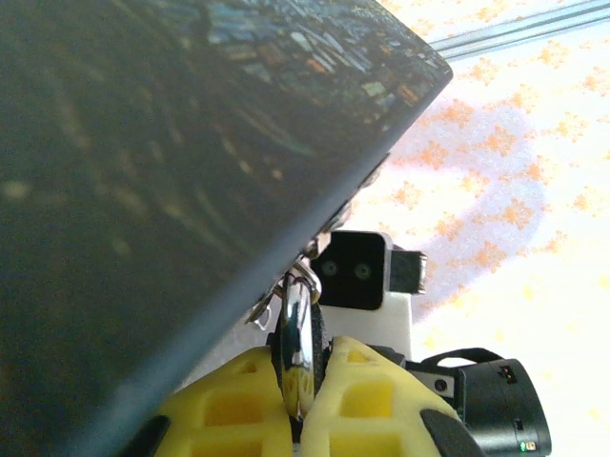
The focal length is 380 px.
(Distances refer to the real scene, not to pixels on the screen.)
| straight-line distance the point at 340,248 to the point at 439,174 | 0.587 meters |
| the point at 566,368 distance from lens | 0.639 meters |
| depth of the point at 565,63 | 0.691 meters |
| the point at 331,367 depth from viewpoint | 0.080 meters |
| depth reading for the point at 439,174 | 0.723 meters |
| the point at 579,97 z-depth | 0.681 meters |
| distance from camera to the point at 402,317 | 0.198 meters |
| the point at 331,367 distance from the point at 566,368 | 0.749 meters |
